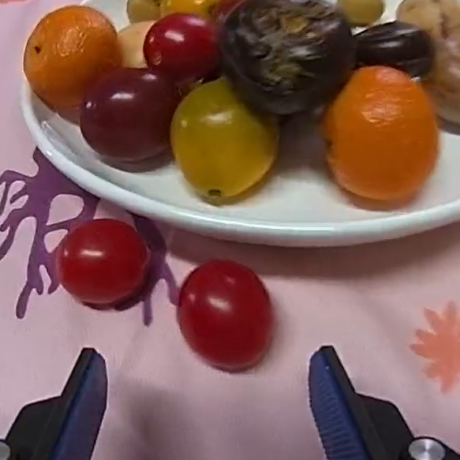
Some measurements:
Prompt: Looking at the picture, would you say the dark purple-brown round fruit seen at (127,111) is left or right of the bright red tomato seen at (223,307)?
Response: left

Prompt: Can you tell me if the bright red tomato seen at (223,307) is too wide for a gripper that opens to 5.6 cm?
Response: no

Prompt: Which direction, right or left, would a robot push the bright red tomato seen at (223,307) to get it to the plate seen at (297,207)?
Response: right

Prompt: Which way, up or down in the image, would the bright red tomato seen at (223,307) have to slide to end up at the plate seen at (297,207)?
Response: up

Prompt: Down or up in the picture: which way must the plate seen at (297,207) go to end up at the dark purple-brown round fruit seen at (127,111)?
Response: up

